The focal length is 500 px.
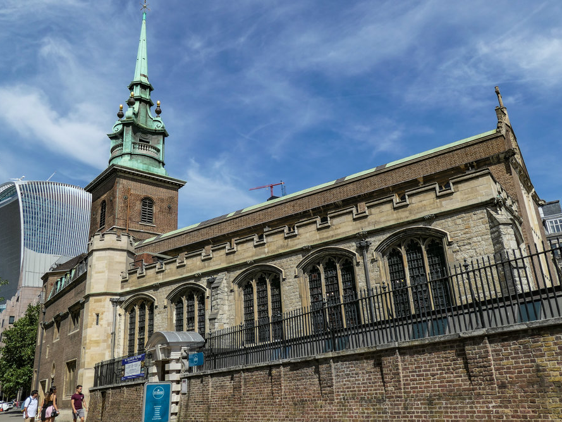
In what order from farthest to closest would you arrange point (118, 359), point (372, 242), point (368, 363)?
point (118, 359), point (372, 242), point (368, 363)

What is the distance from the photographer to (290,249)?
21.0 metres

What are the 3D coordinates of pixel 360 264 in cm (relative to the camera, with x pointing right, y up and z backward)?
(302, -204, -1886)

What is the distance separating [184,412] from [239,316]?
5.95 metres

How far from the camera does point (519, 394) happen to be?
8.95 metres

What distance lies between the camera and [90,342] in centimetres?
2596

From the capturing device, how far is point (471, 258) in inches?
636

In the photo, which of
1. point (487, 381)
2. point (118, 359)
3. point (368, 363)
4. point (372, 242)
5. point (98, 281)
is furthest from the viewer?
point (98, 281)

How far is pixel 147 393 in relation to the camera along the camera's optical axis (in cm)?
1202

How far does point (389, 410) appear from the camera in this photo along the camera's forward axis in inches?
422

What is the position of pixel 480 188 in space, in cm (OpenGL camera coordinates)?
(684, 76, -1694)

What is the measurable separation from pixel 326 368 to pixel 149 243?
2535cm

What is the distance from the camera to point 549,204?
66601 mm

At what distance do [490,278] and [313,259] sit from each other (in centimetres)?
698

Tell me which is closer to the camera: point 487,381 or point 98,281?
point 487,381

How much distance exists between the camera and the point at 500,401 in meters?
9.14

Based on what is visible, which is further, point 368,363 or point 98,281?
point 98,281

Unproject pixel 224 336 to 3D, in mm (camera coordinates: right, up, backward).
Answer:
(-1871, -4170, -16673)

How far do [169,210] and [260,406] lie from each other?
29877 millimetres

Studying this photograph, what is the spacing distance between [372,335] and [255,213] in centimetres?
1900

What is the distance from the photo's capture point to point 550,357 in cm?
874

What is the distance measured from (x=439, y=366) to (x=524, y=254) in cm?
1120

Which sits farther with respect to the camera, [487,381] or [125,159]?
[125,159]
